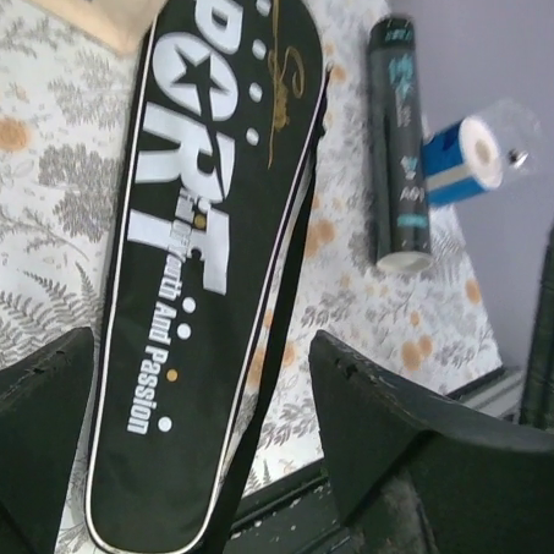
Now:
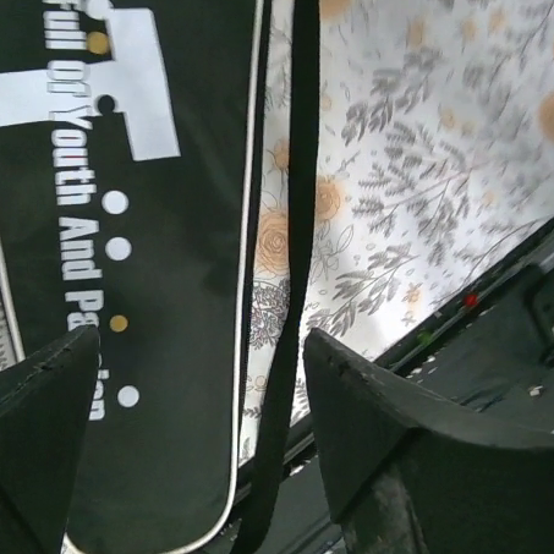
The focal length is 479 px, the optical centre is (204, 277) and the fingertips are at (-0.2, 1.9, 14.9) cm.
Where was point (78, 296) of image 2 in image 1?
[153, 350]
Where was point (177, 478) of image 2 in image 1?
[176, 496]
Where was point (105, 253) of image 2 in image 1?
[176, 331]
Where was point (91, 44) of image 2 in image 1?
[196, 220]
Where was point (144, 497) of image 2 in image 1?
[153, 502]
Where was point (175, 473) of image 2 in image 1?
[175, 491]
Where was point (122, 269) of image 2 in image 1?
[182, 343]
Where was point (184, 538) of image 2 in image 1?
[167, 546]
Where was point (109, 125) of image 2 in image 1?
[195, 264]
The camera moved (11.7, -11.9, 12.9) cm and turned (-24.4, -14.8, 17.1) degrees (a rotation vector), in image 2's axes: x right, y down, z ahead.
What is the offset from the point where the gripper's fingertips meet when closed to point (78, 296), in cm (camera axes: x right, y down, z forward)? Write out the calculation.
Match in image 1: (153, 350)
Lens distortion: small
With the camera's turn undone = (153, 350) rotated by (24.4, 14.8, -17.1) degrees = (271, 137)
Disparity in x = 271 - 78 = 193 px
Pixels from centre = 271 - 204 = 67 px
Depth = (focal length * move right - pixels from centre * move ahead) / disparity = (479 * 11.7 - 67 * 12.9) / 193 = (5604.3 - 864.3) / 193 = 4740 / 193 = 24.6 cm
Right of the camera = (x - centre x) * depth / focal length = (78 - 204) * 24.6 / 479 = -6.5 cm
Down from the camera = (y - centre y) * depth / focal length = (296 - 277) * 24.6 / 479 = 1.0 cm
Offset = (right, down, depth) - fingertips = (-6.5, 1.0, 24.6) - (-0.2, 1.9, 14.9) = (-6.3, -0.9, 9.7) cm
Would closing now pinch that exact spot? no
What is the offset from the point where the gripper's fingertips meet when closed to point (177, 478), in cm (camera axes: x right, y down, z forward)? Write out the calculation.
Match in image 1: (176, 496)
Lens distortion: small
With the camera's turn undone = (176, 496) rotated by (24.4, 14.8, -17.1) degrees = (331, 264)
Disparity in y = 264 - 478 = -214 px
Pixels from centre = 264 - 277 = -13 px
Depth = (focal length * move down - pixels from centre * move ahead) / disparity = (479 * (-11.9) - (-13) * 12.9) / (-214) = (-5700.1 - (-167.7)) / (-214) = -5532.4 / (-214) = 25.9 cm
Right of the camera = (x - centre x) * depth / focal length = (177 - 204) * 25.9 / 479 = -1.5 cm
Down from the camera = (y - centre y) * depth / focal length = (478 - 277) * 25.9 / 479 = 10.9 cm
Offset = (right, down, depth) - fingertips = (-1.5, 10.9, 25.9) - (-0.2, 1.9, 14.9) = (-1.3, 9.0, 11.0) cm
Would closing now pinch that exact spot? no
